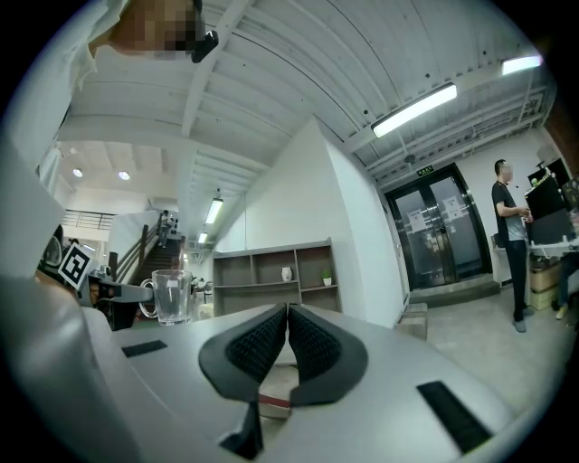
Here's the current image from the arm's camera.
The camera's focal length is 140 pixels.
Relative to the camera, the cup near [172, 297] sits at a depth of 0.7 ft.
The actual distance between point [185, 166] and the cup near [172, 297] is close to 7.5 ft.
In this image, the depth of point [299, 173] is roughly 4.8 ft.
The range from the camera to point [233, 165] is 6.9 ft.
